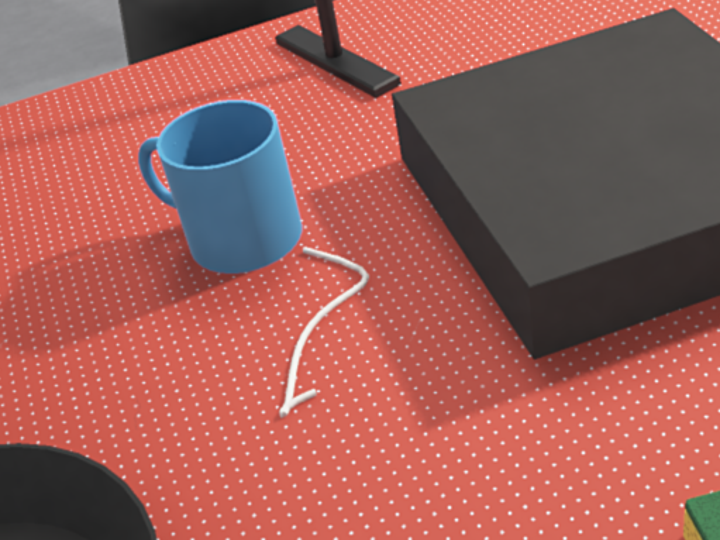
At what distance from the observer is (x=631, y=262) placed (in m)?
0.66

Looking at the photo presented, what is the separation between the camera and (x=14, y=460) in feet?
2.09

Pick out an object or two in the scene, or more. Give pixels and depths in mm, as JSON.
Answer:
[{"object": "box", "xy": [630, 178], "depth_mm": 713}, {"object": "mug", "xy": [233, 196], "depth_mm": 758}]

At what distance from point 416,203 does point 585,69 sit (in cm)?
16.4

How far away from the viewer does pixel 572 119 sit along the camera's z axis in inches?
30.54

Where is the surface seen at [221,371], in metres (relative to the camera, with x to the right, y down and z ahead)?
(-0.093, 0.068, 0.724)

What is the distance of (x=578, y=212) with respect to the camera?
694 mm

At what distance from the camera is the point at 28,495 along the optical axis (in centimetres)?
64.1

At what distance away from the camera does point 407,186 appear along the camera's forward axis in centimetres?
85.1

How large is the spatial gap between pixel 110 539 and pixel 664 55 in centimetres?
53.1

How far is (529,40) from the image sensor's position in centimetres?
99.7

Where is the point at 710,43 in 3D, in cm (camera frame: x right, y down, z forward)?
(26.7, -17.3, 82.5)

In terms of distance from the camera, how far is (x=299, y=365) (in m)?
0.72
